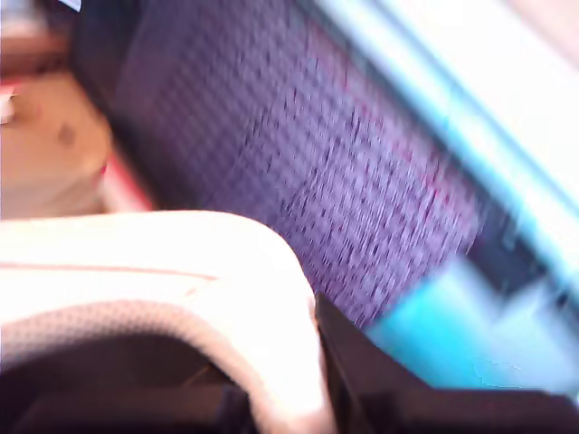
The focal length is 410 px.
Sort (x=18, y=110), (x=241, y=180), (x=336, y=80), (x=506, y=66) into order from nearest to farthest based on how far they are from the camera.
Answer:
(x=506, y=66)
(x=336, y=80)
(x=241, y=180)
(x=18, y=110)

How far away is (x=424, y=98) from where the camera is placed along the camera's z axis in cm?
25.8

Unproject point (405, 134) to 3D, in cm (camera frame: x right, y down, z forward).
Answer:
(7.3, -5.4, 27.0)

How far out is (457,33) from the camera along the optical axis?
9.43 inches

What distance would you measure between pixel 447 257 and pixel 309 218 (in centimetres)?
11.1

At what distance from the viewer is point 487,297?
26.2 centimetres

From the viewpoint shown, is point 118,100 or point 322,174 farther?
point 118,100

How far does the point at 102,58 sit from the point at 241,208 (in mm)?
252

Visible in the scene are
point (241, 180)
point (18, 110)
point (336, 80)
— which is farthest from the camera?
point (18, 110)

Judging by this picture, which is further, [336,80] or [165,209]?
[165,209]

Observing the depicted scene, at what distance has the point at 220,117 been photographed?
1.222 ft

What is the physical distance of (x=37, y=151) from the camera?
45.7cm

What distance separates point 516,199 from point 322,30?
17.1cm

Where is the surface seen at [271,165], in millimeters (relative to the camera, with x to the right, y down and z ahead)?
(-19, -44, 346)

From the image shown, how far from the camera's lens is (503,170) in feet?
0.787

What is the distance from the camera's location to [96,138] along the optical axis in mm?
459

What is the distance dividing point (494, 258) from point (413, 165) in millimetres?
76

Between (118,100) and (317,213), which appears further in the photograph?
(118,100)

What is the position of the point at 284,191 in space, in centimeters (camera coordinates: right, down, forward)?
(-0.9, -2.2, 34.4)

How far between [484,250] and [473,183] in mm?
43

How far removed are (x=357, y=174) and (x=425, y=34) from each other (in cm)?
9.9

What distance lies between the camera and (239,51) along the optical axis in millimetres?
341

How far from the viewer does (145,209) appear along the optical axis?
16.92 inches
